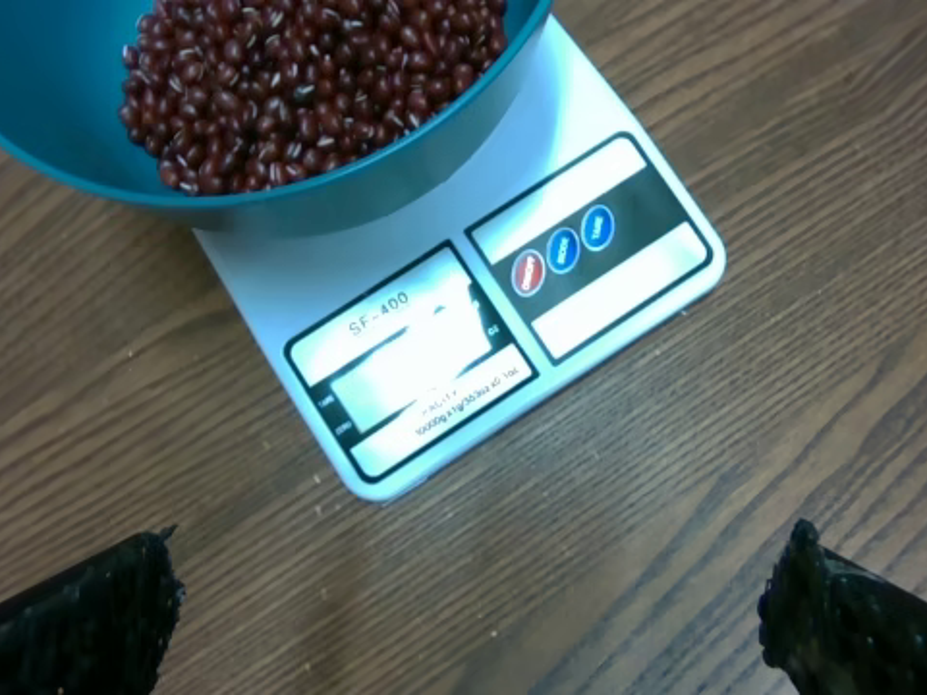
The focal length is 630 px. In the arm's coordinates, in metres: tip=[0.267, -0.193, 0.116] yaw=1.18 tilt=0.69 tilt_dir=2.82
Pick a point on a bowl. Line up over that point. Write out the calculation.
Bowl: at (24, 55)
Going straight down, the gripper lands at: (503, 532)
Error right in the image ≈ -0.132 m
Error up in the image ≈ 0.131 m
Image right, in the arm's axes = (cos(yaw), sin(yaw)) = (cos(1.18), sin(1.18)) = (0.381, 0.925)
Image up, in the arm's axes = (-sin(yaw), cos(yaw)) = (-0.925, 0.381)
Move = error right × image right + error up × image up = -0.132 × (0.381, 0.925) + 0.131 × (-0.925, 0.381) = (-0.171, -0.072) m
Goal = tip + move = (0.267, -0.193) + (-0.171, -0.072) = (0.096, -0.265) m
Distance to move = √((-0.171)² + (-0.072)²) = 0.186 m
Lined up before the move (within 0.02 m)? 0.186 ≥ 0.02, so no
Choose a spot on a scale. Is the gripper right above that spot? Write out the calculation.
Scale: at (431, 317)
Going straight down, the gripper lands at: (503, 532)
Error right in the image ≈ -0.023 m
Error up in the image ≈ 0.069 m
Image right, in the arm's axes = (cos(yaw), sin(yaw)) = (cos(1.18), sin(1.18)) = (0.381, 0.925)
Image up, in the arm's axes = (-sin(yaw), cos(yaw)) = (-0.925, 0.381)
Move = error right × image right + error up × image up = -0.023 × (0.381, 0.925) + 0.069 × (-0.925, 0.381) = (-0.073, 0.005) m
Goal = tip + move = (0.267, -0.193) + (-0.073, 0.005) = (0.194, -0.188) m
Distance to move = √((-0.073)² + 0.005²) = 0.073 m
Lined up (within 0.02 m)? 0.073 ≥ 0.02, so no
